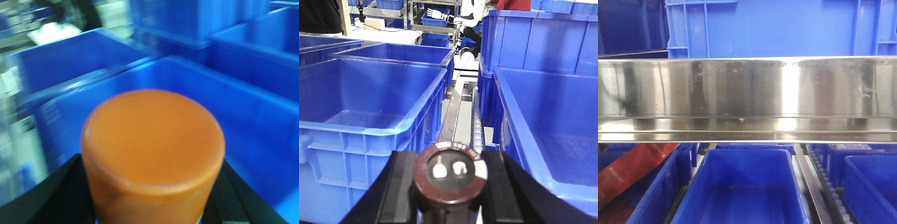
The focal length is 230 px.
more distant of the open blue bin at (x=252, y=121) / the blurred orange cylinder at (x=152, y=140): The open blue bin.
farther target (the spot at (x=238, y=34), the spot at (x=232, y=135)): The spot at (x=238, y=34).
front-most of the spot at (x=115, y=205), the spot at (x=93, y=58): The spot at (x=115, y=205).
